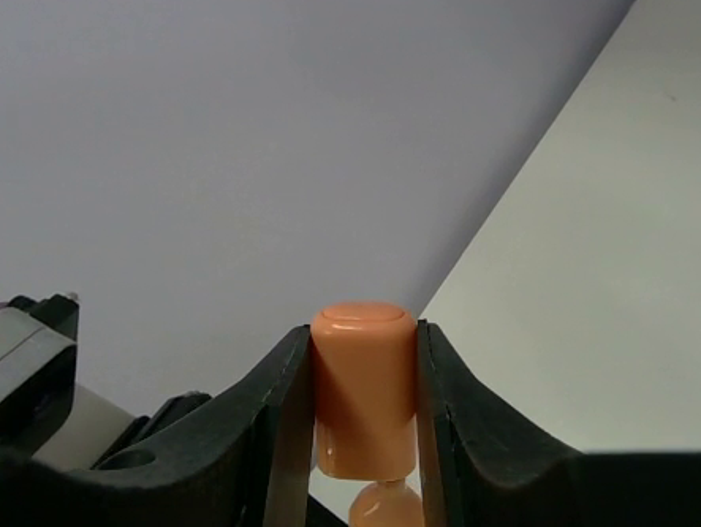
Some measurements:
Query: What's the camera's distance to the surface at <184, 203>? I need it in mm.
Result: 584mm
Query: Tell me the distance from the viewpoint to the surface at <90, 434>. I need it in mm.
Result: 216mm
Query: Give me the range from the camera to the surface at <678, 290>. I need it in mm.
Result: 433mm
Query: farther from camera: the surface at <182, 409> than the surface at <396, 30>? (yes/no)
Result: no
